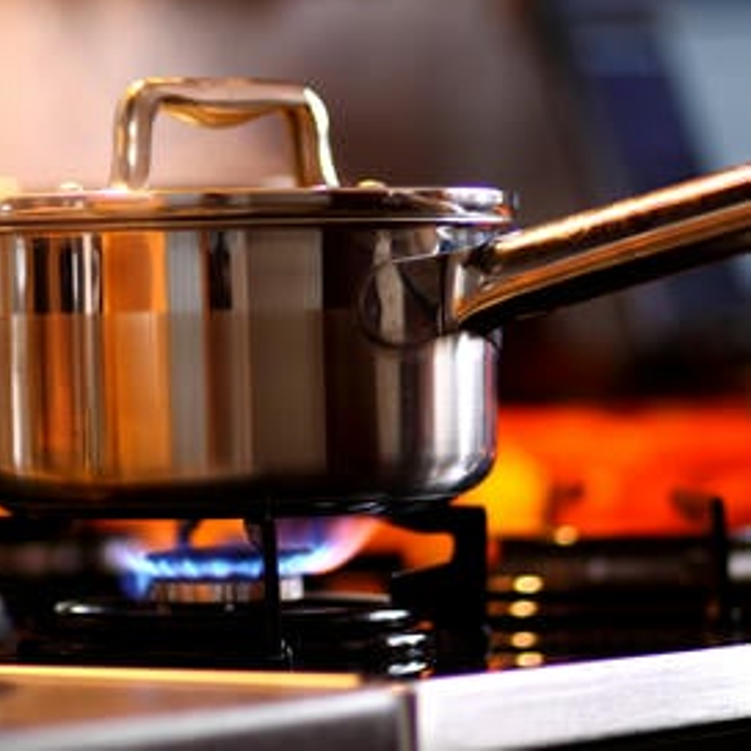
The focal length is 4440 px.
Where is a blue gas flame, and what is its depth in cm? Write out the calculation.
Pixel: (241, 556)
Endpoints: (122, 572), (365, 539)
Span in the image = sqrt((365 - 122)^2 + (572 - 539)^2) = 245 px
Physical span: about 7.8 cm
Distance = focal length * physical span / span in the image = 4440 * 7.8 / 245 = 141.4 cm
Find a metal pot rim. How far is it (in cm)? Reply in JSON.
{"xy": [230, 205], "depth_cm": 132.6}
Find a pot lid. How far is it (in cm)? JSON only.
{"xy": [227, 200], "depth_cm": 132.5}
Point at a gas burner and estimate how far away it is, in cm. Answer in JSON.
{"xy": [236, 600], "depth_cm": 137.0}
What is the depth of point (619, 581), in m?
1.506
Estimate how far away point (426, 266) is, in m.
1.349
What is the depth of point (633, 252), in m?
1.321
